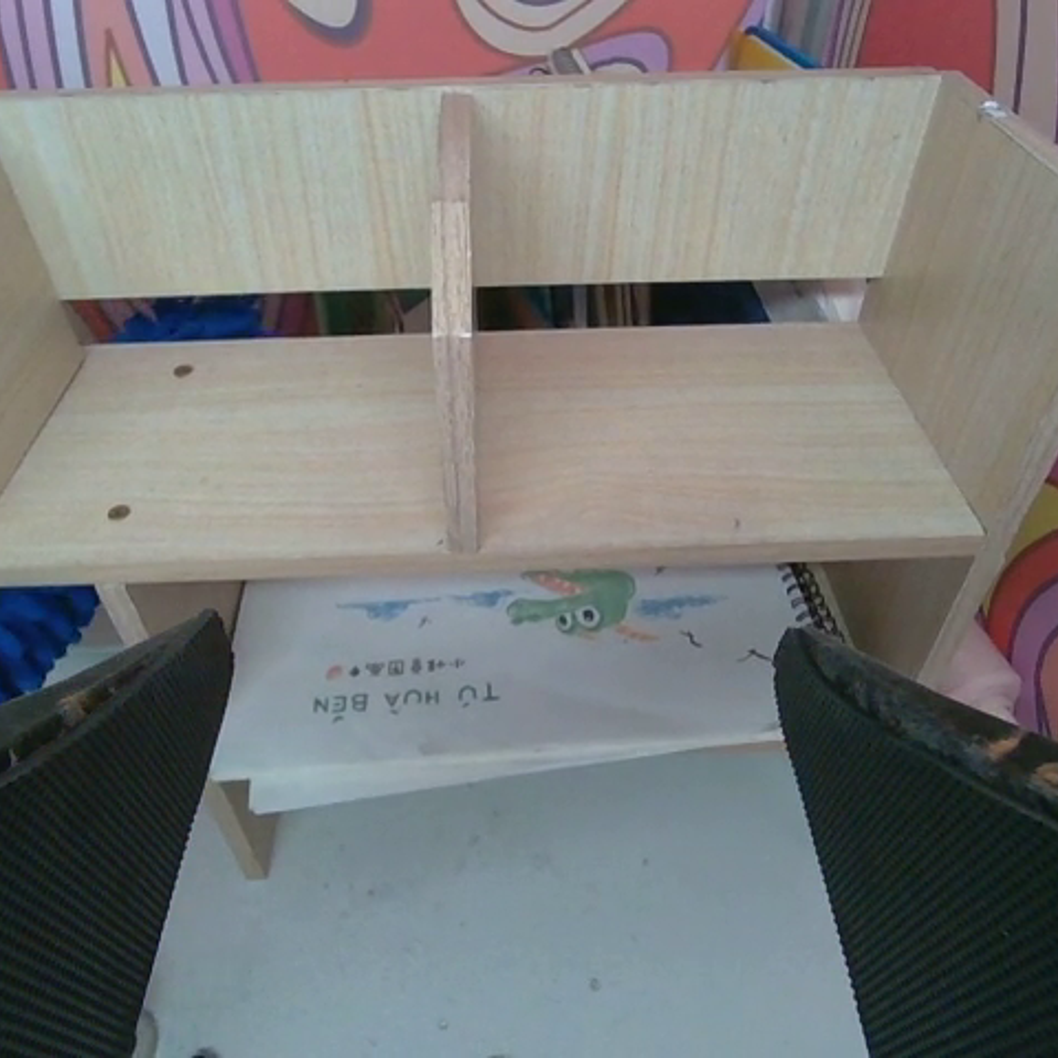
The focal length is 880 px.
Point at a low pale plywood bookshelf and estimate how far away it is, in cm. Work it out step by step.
Position in the image: (882, 446)
Opposite edges: (466, 84), (466, 569)
Span in pixels = 569 - 84 = 485 px
Real span ≈ 18.2 cm
Depth = focal length × real span / span in pixels = 880 × 18.2 / 485 = 33.0 cm
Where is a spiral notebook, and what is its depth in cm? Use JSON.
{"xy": [378, 688], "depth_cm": 40.5}
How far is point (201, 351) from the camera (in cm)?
40.5
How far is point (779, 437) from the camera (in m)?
0.349
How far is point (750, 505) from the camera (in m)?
0.321
